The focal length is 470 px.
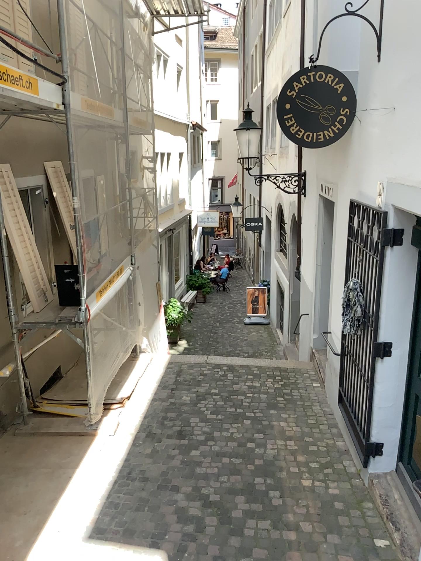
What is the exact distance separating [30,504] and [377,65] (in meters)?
4.12

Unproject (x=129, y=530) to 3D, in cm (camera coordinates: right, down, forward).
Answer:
(-57, 174, 325)

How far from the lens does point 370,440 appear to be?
3795 mm

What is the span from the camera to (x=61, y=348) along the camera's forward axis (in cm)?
488

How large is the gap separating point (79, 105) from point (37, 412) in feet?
10.3

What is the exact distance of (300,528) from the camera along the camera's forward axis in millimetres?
3295

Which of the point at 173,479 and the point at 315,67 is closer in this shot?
the point at 315,67

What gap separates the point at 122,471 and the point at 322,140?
3192mm

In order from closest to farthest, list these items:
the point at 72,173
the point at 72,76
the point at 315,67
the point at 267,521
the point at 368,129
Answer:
the point at 267,521 → the point at 315,67 → the point at 368,129 → the point at 72,76 → the point at 72,173

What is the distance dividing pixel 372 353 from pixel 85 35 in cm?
387

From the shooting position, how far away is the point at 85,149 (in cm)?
455

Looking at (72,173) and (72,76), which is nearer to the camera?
(72,76)

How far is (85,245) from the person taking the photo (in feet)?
15.5

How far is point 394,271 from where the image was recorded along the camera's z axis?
3.32 m

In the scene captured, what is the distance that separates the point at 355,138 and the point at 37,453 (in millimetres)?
4047

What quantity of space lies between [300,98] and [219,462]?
315 centimetres

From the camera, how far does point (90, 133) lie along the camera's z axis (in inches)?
181

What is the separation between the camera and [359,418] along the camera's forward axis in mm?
4023

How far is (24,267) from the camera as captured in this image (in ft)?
15.7

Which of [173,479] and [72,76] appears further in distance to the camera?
[72,76]

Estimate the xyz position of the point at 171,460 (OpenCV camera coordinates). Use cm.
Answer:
(-36, 164, 423)

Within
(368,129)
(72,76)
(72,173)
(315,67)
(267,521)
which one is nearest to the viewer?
(267,521)

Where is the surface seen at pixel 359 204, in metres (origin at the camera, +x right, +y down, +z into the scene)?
(1.30, -0.66, 4.10)
